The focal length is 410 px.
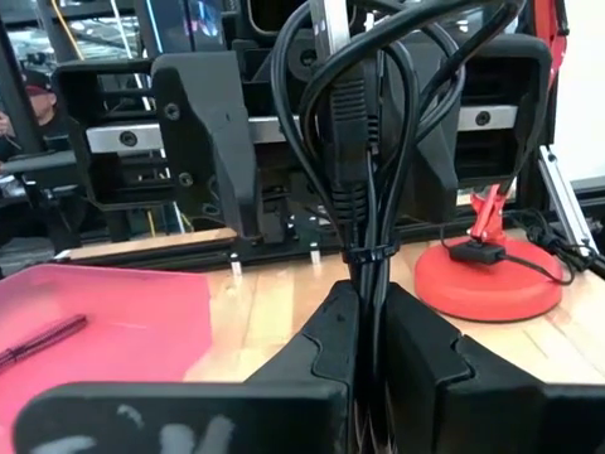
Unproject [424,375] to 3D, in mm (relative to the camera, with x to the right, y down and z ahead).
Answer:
(20, 24, 65)

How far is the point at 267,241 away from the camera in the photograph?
1.882 ft

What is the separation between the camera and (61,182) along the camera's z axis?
0.89 meters

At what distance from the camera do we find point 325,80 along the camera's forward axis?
0.294 feet

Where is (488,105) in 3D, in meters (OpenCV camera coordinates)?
(0.080, -0.052, 0.169)

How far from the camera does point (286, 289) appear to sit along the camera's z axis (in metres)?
0.49

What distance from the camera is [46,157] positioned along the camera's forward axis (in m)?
0.90

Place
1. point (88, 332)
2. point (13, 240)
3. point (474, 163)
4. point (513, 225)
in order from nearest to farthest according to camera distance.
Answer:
1. point (474, 163)
2. point (88, 332)
3. point (513, 225)
4. point (13, 240)

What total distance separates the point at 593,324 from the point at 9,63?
1083mm

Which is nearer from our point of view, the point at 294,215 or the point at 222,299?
the point at 222,299

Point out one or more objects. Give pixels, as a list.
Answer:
- black cable [361,151]

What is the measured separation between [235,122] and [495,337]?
0.31m

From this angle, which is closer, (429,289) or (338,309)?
(338,309)

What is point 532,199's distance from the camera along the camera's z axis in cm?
52.7

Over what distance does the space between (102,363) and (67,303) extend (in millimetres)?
135

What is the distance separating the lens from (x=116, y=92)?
16.0 centimetres

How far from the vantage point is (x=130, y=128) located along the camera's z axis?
0.531 feet

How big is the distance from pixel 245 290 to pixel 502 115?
0.39 m
